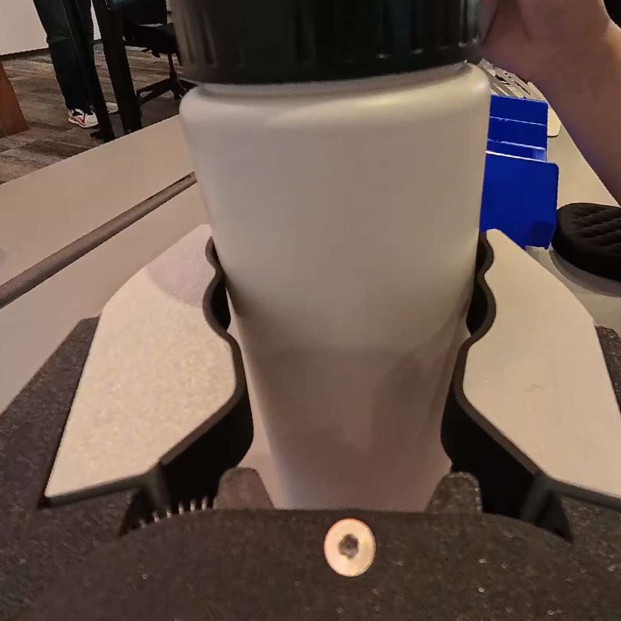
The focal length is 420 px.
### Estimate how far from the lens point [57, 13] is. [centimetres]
I'd estimate 223.1 centimetres.

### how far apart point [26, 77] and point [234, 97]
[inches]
It comes to 192.5 inches.

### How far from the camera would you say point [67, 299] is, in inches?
Somewhere near 12.9 inches.

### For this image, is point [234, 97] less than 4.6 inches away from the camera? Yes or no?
yes

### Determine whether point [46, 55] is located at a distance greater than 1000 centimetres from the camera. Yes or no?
no

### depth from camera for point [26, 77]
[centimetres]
That's 374.6 centimetres.

